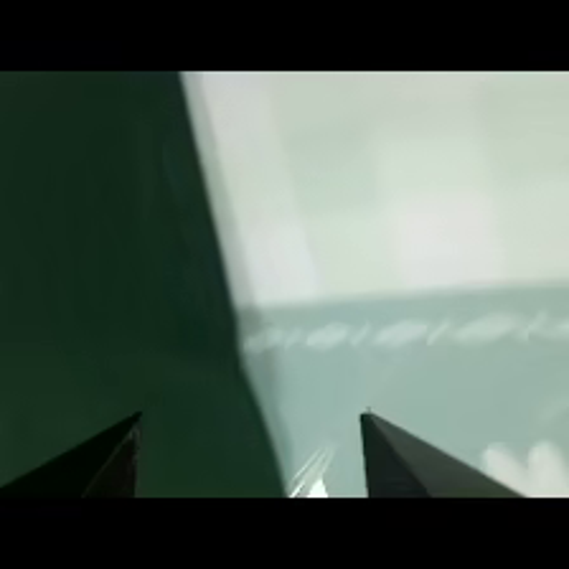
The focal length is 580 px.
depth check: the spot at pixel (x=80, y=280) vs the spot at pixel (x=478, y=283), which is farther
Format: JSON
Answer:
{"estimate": "spot at pixel (x=80, y=280)"}
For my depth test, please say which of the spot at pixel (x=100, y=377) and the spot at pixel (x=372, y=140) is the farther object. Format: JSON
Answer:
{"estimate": "spot at pixel (x=100, y=377)"}
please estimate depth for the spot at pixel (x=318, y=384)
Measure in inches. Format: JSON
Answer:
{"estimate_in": 12.3}
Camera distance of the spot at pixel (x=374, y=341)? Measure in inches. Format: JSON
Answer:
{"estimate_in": 11.3}
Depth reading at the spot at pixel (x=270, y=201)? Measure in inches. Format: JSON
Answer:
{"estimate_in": 11.5}
